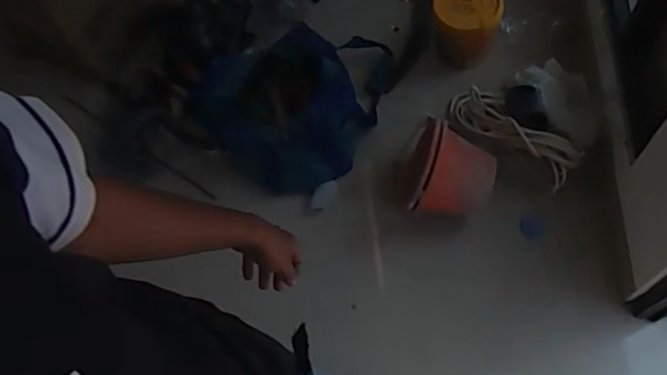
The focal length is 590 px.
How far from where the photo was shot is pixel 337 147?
5.168 feet

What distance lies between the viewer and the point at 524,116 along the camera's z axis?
1533 mm

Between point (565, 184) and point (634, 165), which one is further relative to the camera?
point (565, 184)

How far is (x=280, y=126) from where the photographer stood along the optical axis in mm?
1600

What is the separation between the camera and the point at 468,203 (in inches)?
58.60

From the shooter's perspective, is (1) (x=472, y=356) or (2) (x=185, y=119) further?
(2) (x=185, y=119)

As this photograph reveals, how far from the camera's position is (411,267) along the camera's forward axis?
4.902 ft

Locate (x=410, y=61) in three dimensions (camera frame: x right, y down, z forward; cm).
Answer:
(22.1, -35.8, 166.1)

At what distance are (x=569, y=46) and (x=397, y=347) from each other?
932mm

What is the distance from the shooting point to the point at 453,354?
1.435 metres

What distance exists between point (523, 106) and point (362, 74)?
18.50 inches

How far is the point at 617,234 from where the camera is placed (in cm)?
136.2

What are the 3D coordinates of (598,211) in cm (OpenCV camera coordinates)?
(64.8, 5.9, 138.1)

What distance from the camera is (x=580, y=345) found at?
1.368m

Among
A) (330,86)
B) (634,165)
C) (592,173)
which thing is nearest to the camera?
(634,165)

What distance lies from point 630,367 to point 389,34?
44.71 inches

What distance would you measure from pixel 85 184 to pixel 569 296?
1.256 meters

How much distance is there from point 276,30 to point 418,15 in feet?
1.423

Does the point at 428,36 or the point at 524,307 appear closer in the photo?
the point at 524,307

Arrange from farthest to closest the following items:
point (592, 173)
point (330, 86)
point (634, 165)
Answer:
point (330, 86) → point (592, 173) → point (634, 165)

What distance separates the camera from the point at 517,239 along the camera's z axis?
1459 millimetres

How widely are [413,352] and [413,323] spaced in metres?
0.072

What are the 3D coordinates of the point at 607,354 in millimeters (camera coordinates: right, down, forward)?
(655, 400, 1342)
